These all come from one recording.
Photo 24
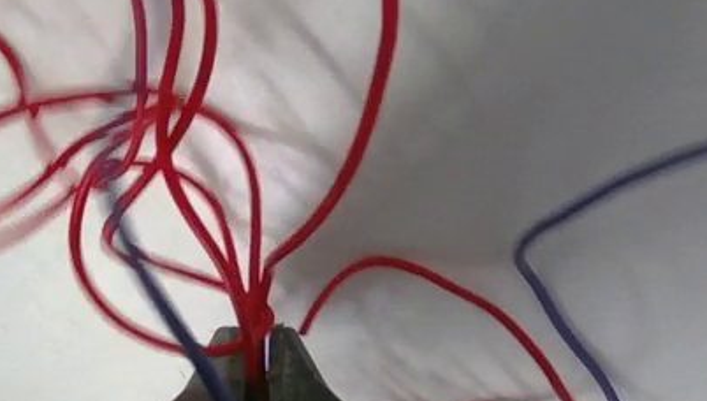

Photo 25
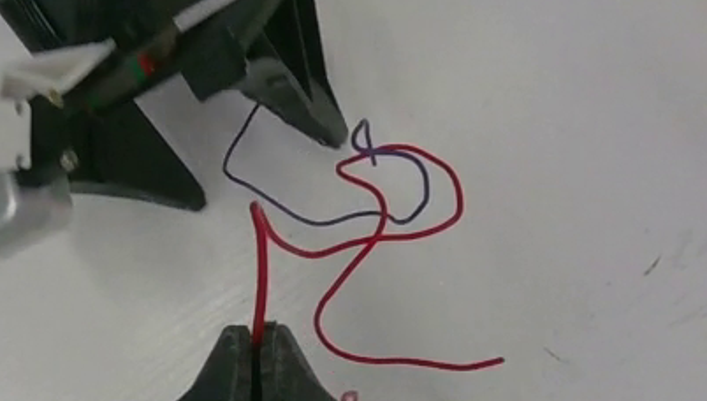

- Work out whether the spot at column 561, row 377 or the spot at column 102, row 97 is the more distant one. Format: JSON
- {"answer": "spot at column 561, row 377"}
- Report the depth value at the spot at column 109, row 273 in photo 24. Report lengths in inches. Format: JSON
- {"answer_in": 6.6}
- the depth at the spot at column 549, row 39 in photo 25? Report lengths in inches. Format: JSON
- {"answer_in": 16.5}
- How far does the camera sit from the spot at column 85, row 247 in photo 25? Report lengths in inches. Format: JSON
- {"answer_in": 15.1}
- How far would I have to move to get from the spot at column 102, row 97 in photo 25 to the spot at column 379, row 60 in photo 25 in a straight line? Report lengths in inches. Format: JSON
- {"answer_in": 7.4}
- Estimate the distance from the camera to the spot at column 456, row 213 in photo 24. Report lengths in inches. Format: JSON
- {"answer_in": 5.1}
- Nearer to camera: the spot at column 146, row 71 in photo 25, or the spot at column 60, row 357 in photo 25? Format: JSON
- {"answer": "spot at column 146, row 71 in photo 25"}
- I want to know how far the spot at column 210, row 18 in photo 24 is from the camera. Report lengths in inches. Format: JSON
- {"answer_in": 4.8}
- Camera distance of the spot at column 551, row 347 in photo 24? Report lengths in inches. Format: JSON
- {"answer_in": 5.6}
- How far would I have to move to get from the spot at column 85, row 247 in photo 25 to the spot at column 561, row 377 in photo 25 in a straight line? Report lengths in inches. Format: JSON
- {"answer_in": 10.0}
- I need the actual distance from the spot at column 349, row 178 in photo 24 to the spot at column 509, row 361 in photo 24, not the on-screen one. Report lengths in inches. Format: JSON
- {"answer_in": 1.9}
